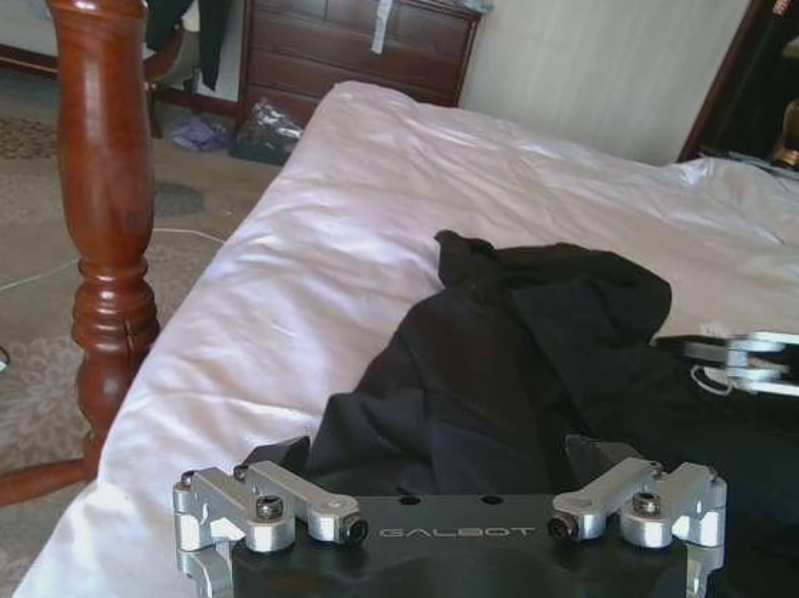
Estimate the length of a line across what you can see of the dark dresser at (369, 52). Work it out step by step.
True size: about 113.3 cm
Opposite edges: (244, 43), (467, 60)
Apparent size = sqrt((467 - 244)^2 + (60 - 43)^2) = 224 px
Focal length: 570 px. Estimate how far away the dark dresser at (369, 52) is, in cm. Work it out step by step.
Distance = focal length * true size / apparent size = 570 * 113.3 / 224 = 288.3 cm
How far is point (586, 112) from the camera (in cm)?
350.8
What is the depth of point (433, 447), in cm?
32.7
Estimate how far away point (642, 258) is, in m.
0.877
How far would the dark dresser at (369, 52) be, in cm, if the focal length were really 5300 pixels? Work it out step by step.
Distance = focal length * true size / apparent size = 5300 * 113.3 / 224 = 2680.8 cm
